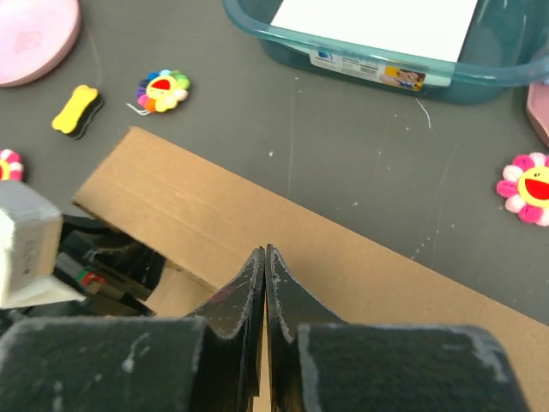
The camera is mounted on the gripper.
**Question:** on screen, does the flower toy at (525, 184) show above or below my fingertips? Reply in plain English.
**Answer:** The flower toy at (525, 184) appears above the fingertips in the photo.

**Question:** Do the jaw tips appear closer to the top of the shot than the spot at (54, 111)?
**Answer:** No.

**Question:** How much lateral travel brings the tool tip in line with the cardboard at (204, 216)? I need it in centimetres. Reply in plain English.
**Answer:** Lining my fingers up with the cardboard at (204, 216) takes a sideways move of 3 cm to the left.

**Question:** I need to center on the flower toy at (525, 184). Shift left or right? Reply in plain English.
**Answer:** To grasp the flower toy at (525, 184), the jaws have to slide right.

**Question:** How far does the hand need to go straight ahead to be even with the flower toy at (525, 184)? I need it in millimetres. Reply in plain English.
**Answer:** For the fingertips to be even with the flower toy at (525, 184), the arm must advance 143 mm.

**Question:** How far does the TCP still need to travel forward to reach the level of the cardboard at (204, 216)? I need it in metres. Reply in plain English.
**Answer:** To be level with the cardboard at (204, 216), the gripper must still advance 0.03 m.

